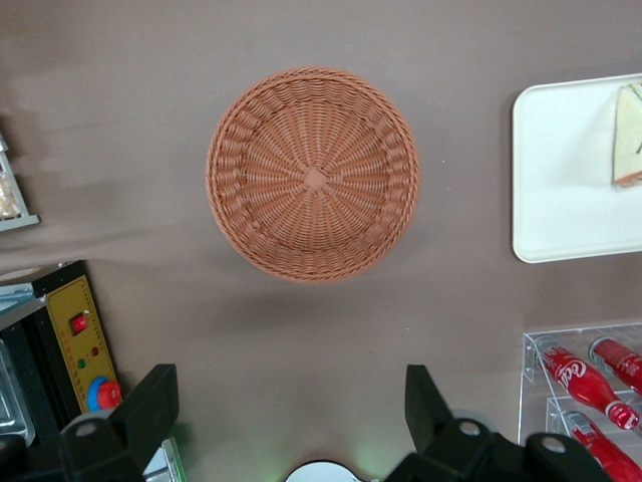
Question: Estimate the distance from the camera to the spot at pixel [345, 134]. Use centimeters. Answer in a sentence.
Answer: Relative to the camera, the spot at pixel [345, 134] sits at a depth of 56.5 centimeters.

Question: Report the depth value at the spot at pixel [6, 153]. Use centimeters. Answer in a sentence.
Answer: The spot at pixel [6, 153] appears at a camera distance of 57.5 centimeters.

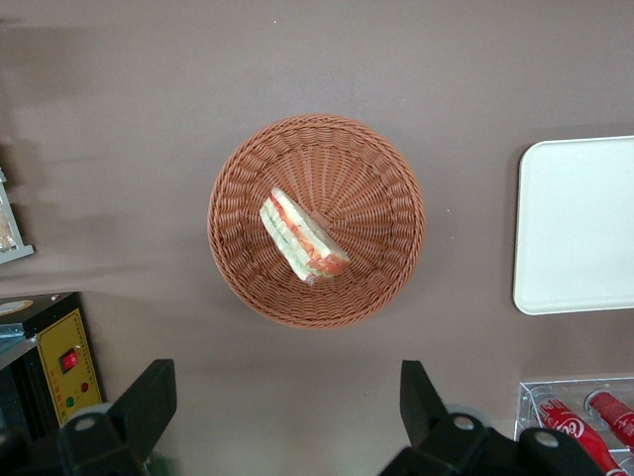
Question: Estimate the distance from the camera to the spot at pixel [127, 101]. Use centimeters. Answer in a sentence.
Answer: Relative to the camera, the spot at pixel [127, 101] sits at a depth of 53.5 centimeters.

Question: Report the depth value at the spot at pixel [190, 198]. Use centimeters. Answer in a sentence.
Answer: The spot at pixel [190, 198] appears at a camera distance of 56.5 centimeters.

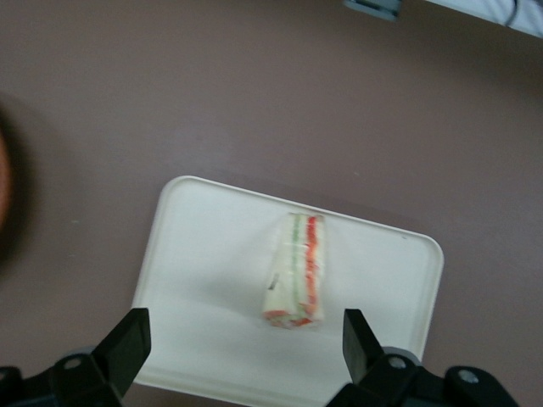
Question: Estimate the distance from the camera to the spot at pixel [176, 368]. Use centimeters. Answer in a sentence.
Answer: Relative to the camera, the spot at pixel [176, 368] sits at a depth of 41.2 centimeters.

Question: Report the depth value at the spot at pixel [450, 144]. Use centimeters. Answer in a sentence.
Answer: The spot at pixel [450, 144] appears at a camera distance of 45.5 centimeters.

